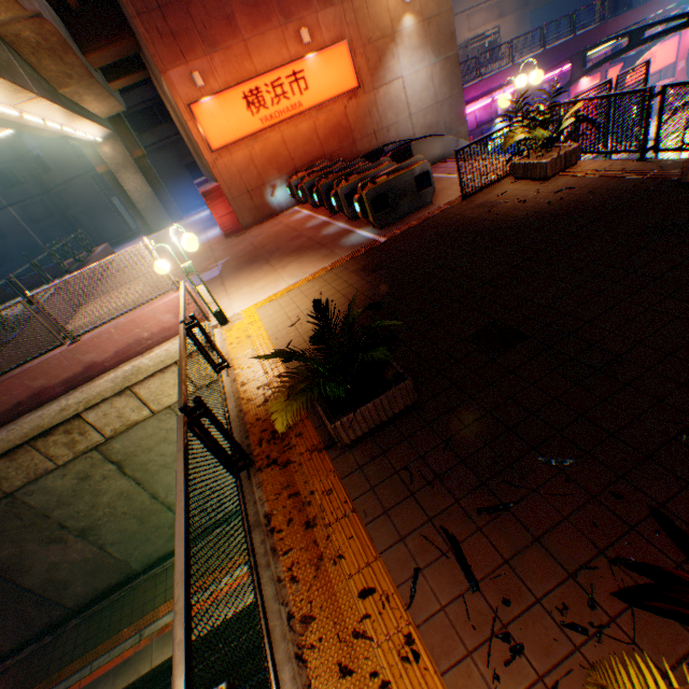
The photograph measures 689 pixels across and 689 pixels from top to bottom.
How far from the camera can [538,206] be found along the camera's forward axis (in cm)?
710

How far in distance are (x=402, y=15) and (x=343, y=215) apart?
31.9 feet

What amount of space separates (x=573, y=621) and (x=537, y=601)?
0.68 ft

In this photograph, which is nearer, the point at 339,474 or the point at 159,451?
the point at 339,474

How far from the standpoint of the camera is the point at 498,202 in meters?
7.94

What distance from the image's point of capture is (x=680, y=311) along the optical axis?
3.83 metres

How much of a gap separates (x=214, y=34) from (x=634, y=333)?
15.7 meters

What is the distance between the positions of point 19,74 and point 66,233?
30.6 meters

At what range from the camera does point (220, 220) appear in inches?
585

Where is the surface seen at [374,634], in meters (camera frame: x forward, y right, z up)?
(2.52, 0.22, -2.12)

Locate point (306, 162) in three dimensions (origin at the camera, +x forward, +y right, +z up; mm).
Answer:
(15031, -1668, 7962)

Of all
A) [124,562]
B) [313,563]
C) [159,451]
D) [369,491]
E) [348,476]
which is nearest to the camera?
[313,563]

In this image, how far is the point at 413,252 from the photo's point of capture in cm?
745

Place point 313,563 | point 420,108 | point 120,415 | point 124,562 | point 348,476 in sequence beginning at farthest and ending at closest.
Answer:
point 420,108 → point 124,562 → point 120,415 → point 348,476 → point 313,563

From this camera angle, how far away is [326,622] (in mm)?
2689

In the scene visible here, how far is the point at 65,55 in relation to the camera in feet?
37.8

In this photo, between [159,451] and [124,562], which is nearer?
[159,451]

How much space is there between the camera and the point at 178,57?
39.5 feet

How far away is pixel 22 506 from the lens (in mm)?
8359

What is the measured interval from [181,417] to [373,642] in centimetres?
257

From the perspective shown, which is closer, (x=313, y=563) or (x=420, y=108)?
(x=313, y=563)

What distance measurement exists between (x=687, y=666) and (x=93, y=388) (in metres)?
9.47

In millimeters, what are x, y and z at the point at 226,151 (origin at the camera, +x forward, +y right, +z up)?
(13742, -4702, 7709)
